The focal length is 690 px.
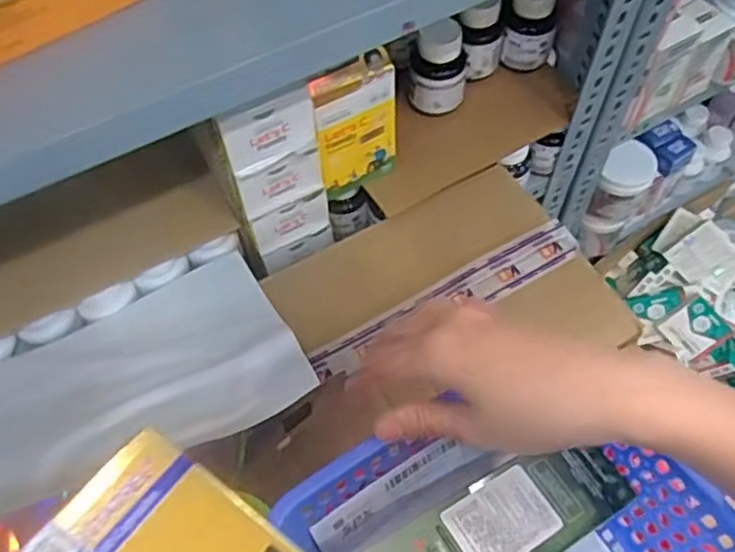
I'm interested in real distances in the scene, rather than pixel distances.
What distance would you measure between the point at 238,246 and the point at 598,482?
15.74 inches

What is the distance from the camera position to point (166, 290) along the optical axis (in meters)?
0.650

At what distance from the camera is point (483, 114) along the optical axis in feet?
2.342

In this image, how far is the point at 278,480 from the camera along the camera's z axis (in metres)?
0.462

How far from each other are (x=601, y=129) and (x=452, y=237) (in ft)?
0.861

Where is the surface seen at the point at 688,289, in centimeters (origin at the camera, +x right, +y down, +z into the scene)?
(49.0, 2.1, 106.0)

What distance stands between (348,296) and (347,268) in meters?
0.028

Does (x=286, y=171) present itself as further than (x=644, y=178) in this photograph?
No

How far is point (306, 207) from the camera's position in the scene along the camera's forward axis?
0.642 metres

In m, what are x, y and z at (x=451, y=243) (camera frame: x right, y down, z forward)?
(0.077, -0.030, 0.640)

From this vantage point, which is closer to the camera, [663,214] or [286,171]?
[286,171]

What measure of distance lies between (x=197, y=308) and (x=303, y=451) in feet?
0.704

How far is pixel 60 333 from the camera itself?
24.74 inches

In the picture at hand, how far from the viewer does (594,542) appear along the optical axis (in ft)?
1.384

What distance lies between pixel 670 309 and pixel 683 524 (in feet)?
2.400

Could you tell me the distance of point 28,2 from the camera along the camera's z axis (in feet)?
1.375

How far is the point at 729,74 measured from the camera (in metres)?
0.822

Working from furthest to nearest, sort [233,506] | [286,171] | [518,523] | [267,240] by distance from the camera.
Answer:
[267,240], [286,171], [518,523], [233,506]

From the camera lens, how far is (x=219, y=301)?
2.062 ft

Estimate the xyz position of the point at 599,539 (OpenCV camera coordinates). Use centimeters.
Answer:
(14.2, 16.1, 42.3)

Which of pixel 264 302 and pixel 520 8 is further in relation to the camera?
pixel 520 8

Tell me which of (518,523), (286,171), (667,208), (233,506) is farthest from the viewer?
(667,208)

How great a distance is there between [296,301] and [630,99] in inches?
16.90
